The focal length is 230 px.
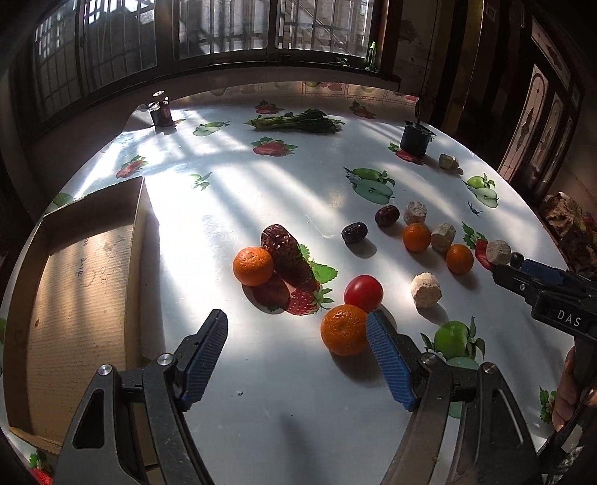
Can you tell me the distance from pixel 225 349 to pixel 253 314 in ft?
0.12

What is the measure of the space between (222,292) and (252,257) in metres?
0.04

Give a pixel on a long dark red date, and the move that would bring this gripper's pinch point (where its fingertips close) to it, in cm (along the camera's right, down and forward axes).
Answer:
(287, 257), offset (-0.8, -3.0, 5.5)

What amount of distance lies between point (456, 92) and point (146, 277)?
5.146 ft

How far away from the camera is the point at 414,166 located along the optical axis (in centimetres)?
35.9

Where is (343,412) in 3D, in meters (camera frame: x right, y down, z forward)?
(0.031, 0.109, 0.124)

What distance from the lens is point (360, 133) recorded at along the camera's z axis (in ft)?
1.43

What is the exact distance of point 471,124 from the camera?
907mm

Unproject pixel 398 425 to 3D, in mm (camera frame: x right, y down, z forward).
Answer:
(71, 123, 116)

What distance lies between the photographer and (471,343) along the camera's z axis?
154 mm

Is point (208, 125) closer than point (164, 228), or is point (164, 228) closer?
point (164, 228)

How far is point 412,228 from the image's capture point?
212mm

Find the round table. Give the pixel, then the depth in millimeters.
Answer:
[299, 391], 134 millimeters

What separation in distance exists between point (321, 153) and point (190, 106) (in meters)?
0.46

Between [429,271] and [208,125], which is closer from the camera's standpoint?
[429,271]

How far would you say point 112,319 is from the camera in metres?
0.15

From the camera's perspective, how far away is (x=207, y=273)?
0.19m

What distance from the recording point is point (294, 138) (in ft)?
1.26

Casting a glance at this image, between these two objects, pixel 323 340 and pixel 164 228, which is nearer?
pixel 323 340

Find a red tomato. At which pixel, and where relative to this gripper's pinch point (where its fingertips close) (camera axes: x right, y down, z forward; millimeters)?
[364, 292], offset (49, -5, 30)
